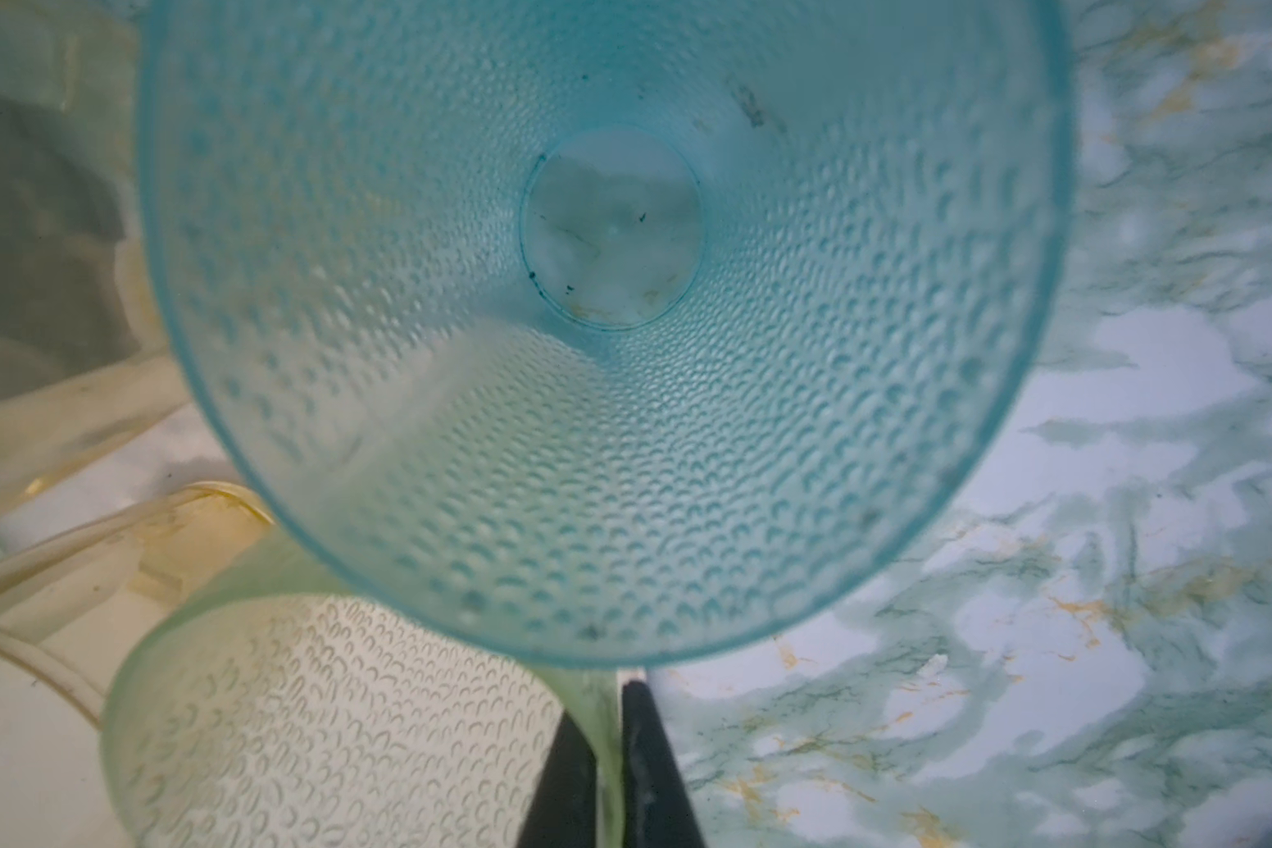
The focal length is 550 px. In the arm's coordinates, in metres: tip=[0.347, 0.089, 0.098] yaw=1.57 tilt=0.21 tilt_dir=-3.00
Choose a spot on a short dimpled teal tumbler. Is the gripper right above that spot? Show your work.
Short dimpled teal tumbler: at (606, 210)
Spot straight below the gripper: (603, 491)
Offset right in the image ≈ 0.000 m
Offset up in the image ≈ 0.081 m
Image right, in the arm's axes = (cos(yaw), sin(yaw)) = (cos(1.57), sin(1.57)) = (0.001, 1.000)
Image up, in the arm's axes = (-sin(yaw), cos(yaw)) = (-1.000, 0.001)
Move = offset right * image right + offset up * image up = 0.000 * (0.001, 1.000) + 0.081 * (-1.000, 0.001) = (-0.081, 0.000) m
New position = tip + move = (0.347, 0.089) + (-0.081, 0.000) = (0.266, 0.089) m
Length of the move = sqrt((-0.081)^2 + 0.000^2) = 0.081 m
Lined up (within 0.02 m)? 0.081 >= 0.02, so no
